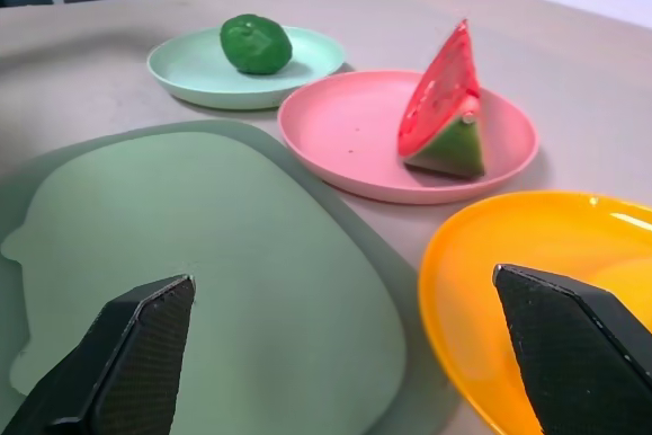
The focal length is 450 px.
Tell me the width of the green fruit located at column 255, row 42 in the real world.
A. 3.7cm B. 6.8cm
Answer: B
